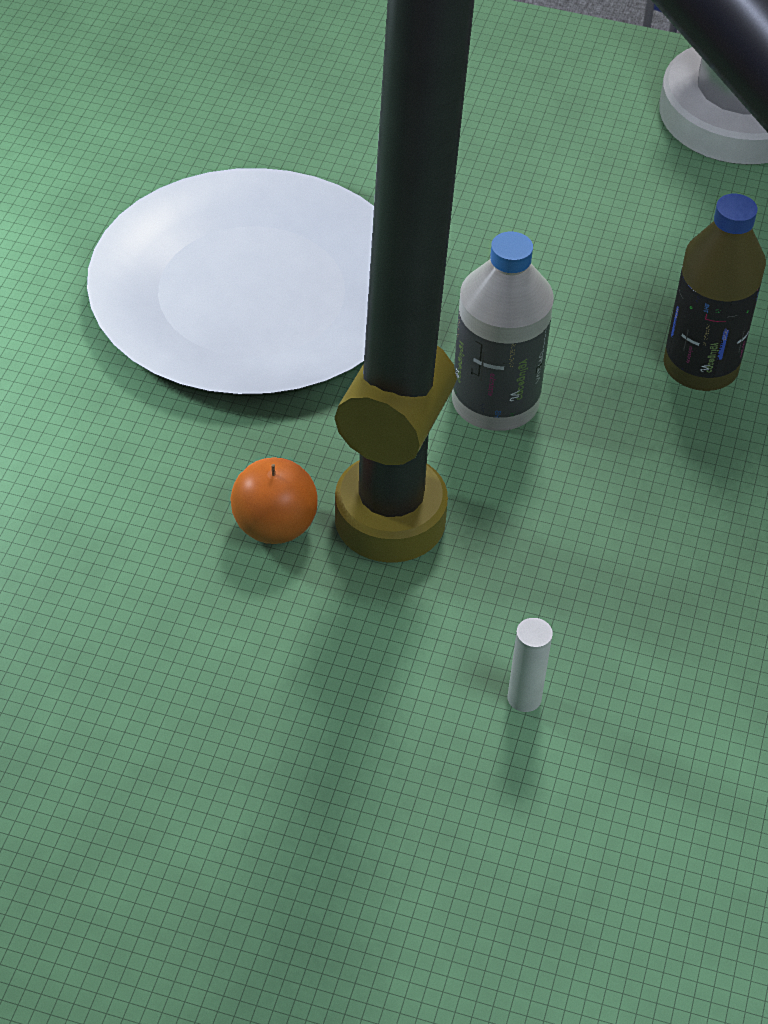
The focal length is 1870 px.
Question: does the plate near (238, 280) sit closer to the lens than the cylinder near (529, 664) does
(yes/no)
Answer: No

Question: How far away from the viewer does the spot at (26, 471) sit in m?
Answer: 1.41 meters

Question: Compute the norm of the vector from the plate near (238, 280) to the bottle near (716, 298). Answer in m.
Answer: 0.39 meters

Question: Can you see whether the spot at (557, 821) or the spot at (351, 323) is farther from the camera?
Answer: The spot at (351, 323)

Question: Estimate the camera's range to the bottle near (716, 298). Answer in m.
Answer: 1.41 meters

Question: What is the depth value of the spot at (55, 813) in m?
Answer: 1.22 meters

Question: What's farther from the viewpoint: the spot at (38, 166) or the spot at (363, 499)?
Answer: The spot at (38, 166)

